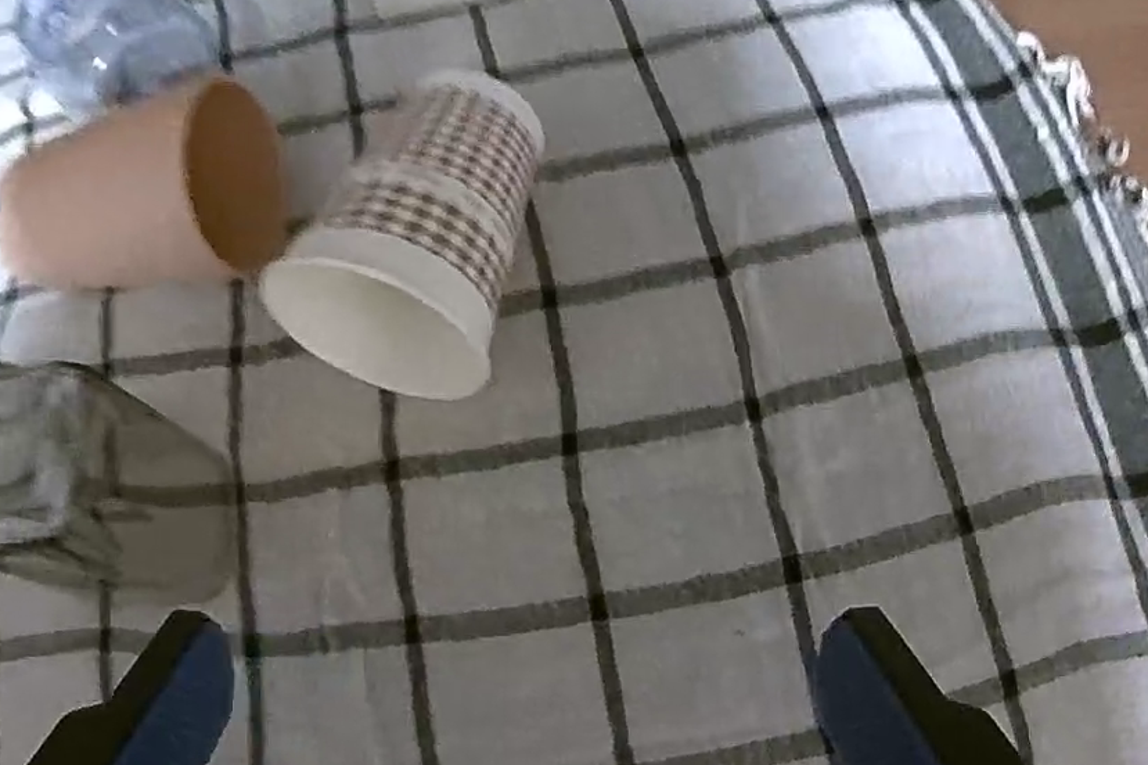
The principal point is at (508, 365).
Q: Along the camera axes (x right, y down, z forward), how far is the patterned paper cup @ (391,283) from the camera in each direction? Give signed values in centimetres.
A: -3.8, -3.0, 24.1
